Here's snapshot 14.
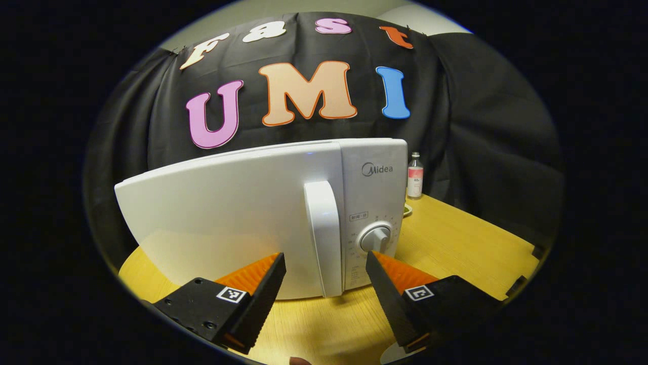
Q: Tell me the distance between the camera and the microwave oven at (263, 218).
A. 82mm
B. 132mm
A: B
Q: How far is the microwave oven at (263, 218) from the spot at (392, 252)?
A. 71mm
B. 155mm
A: B
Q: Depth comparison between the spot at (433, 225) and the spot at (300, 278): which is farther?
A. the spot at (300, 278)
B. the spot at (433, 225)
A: B
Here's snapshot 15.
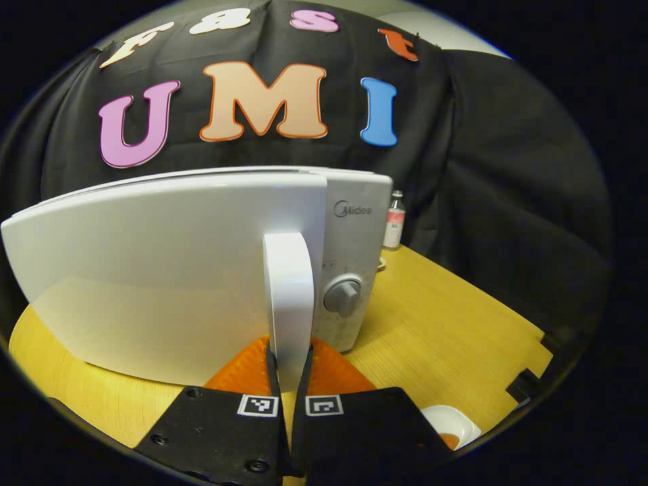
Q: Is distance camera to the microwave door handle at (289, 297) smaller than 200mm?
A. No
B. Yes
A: B
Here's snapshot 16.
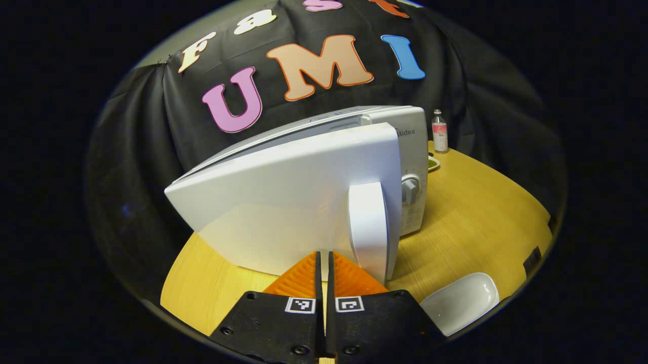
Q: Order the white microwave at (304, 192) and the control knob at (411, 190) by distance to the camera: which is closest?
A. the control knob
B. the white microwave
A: B
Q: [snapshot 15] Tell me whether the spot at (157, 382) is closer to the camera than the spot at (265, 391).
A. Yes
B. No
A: B
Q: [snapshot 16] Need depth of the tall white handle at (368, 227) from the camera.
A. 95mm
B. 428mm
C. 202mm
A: A
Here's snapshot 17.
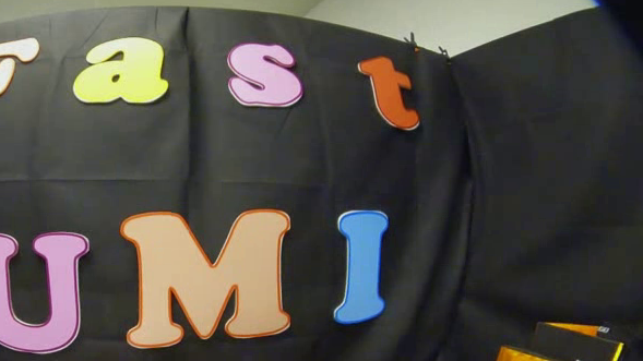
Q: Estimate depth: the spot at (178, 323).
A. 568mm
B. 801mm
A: A
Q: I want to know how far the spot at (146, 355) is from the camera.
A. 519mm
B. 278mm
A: A
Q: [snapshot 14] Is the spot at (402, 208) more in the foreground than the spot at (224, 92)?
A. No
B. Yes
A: B
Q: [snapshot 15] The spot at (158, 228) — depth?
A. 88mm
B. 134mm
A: A
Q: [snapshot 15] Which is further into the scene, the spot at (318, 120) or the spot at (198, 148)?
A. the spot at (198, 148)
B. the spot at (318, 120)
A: B
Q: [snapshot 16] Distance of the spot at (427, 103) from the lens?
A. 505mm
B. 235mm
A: A
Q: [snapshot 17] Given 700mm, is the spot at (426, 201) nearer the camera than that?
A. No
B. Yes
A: A
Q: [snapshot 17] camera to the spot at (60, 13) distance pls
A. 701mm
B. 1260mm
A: A
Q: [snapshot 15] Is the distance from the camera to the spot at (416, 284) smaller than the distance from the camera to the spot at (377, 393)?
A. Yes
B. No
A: B
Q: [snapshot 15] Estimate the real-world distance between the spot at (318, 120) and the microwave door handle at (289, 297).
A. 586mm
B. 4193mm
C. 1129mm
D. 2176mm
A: A
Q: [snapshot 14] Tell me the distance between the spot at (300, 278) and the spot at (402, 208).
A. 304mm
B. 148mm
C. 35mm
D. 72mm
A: B
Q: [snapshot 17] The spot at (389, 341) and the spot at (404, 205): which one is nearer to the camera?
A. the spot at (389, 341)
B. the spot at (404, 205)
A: A
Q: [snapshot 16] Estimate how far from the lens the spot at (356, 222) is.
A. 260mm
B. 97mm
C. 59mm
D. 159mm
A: B
